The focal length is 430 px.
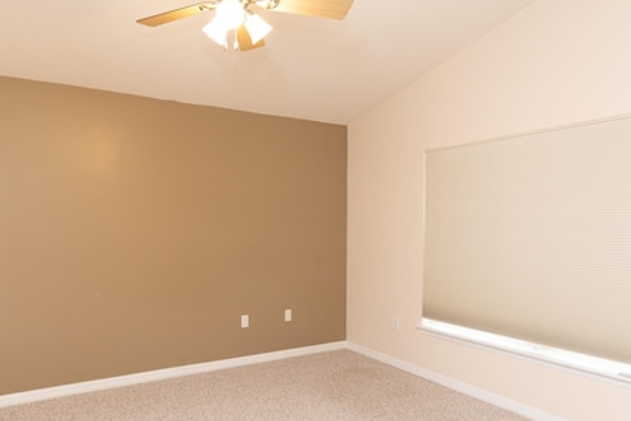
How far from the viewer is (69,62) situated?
3.03 meters

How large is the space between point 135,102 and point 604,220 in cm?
359

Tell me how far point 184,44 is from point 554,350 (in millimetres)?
3473

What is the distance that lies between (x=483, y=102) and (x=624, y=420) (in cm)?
238

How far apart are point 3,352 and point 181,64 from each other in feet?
8.60

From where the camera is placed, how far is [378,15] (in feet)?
10.5

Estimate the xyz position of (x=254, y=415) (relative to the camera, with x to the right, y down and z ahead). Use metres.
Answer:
(-0.46, 1.51, 3.07)

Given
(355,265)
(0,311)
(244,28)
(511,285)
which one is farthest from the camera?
(355,265)

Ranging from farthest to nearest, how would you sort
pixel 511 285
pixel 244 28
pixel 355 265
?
pixel 355 265, pixel 511 285, pixel 244 28

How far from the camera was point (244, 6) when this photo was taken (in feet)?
6.37

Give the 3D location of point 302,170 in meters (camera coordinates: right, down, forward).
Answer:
(-0.17, -0.42, 4.68)

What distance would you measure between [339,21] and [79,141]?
2222 millimetres

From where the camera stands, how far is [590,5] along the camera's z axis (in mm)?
3177

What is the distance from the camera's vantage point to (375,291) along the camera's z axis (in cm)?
464

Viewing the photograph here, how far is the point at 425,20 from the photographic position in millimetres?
3405

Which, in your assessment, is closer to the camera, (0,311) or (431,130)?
(0,311)

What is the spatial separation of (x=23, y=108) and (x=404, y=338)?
3900 millimetres

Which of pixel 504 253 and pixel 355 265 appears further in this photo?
pixel 355 265

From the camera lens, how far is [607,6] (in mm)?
3111

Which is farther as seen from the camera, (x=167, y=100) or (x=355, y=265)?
(x=355, y=265)

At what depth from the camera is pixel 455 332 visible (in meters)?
3.93

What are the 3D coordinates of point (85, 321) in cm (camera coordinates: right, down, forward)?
(-191, 93, 331)

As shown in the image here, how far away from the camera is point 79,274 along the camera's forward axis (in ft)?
10.8
